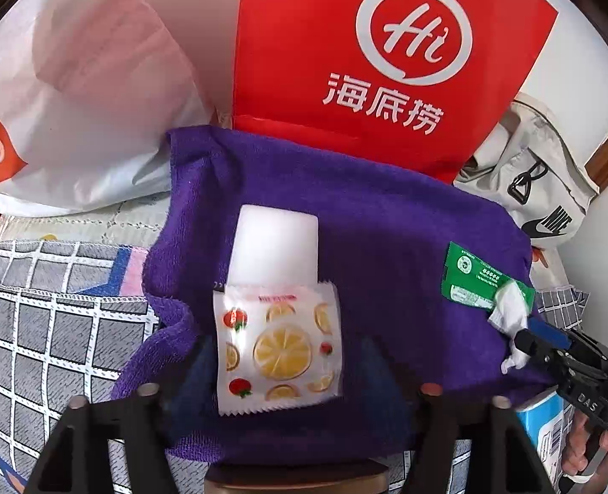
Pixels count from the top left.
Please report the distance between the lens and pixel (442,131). Pixel (442,131) sits about 0.185 m away.
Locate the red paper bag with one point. (391,65)
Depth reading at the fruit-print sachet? It's roughly 0.114 m from the lens.
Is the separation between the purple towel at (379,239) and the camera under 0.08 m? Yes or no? No
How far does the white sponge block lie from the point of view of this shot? It's about 0.147 m away.
